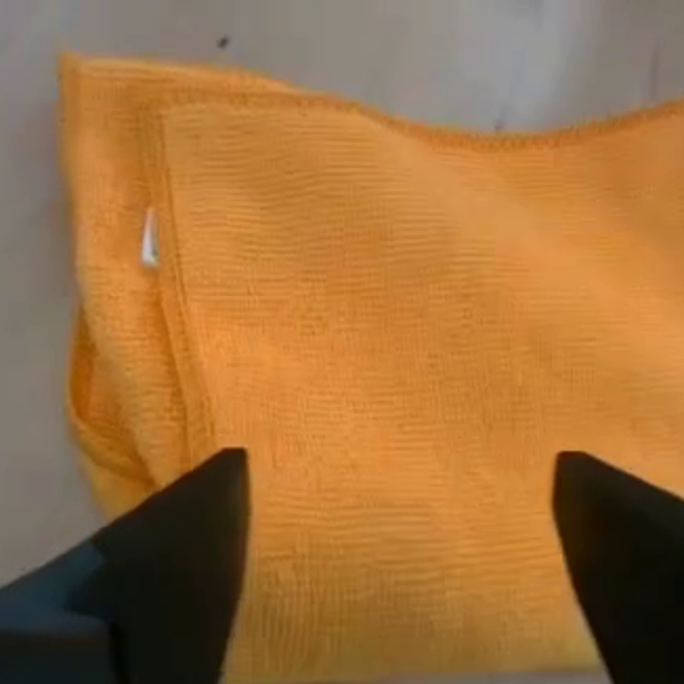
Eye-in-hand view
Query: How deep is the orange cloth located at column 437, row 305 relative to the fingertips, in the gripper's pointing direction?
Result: 2.7 inches
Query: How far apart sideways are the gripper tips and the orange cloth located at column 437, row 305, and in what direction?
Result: Right: 0.6 inches
